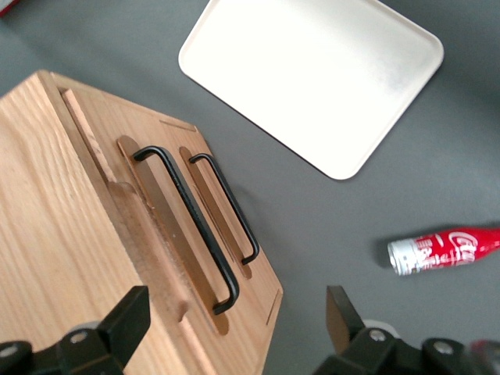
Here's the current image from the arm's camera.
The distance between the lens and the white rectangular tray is 501 mm.
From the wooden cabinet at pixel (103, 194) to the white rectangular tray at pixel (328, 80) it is 407 mm.
